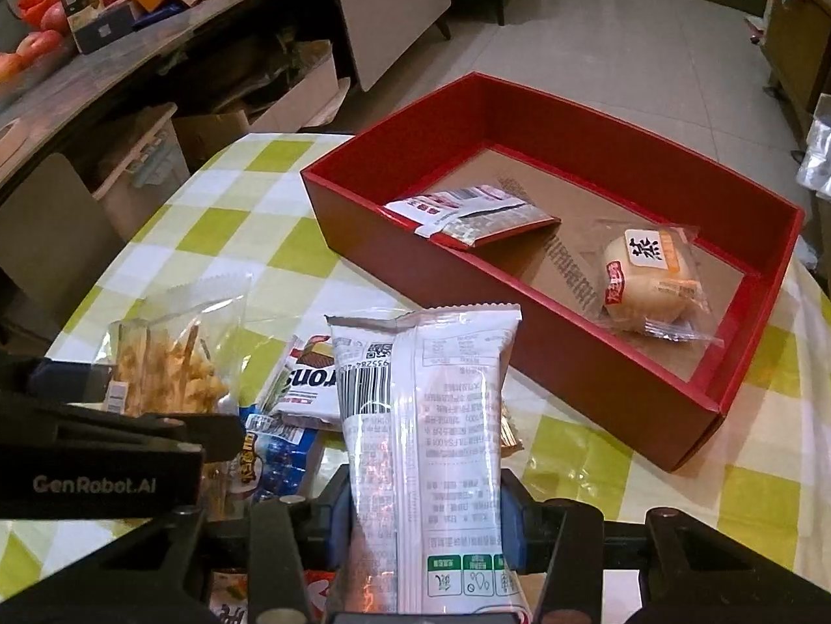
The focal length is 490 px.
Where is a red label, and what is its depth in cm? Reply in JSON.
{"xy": [615, 290], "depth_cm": 24.5}
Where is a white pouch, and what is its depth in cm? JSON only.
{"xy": [420, 378], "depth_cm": 13.8}
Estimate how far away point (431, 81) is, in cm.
100.1
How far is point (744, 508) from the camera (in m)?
0.21
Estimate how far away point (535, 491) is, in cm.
23.6
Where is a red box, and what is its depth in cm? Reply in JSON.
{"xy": [582, 163], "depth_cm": 34.4}
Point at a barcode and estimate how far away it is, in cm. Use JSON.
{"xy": [362, 384], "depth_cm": 13.9}
